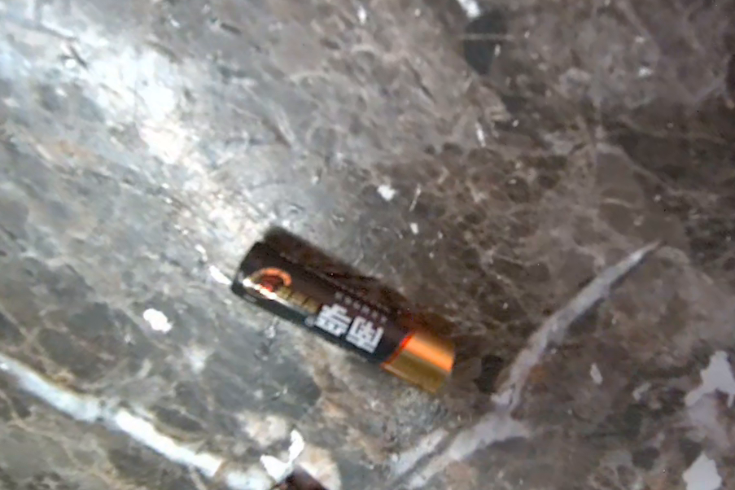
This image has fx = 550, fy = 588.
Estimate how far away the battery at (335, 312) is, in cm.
9.8
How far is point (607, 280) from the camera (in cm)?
10.8
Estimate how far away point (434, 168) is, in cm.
10.2
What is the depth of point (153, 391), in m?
0.12
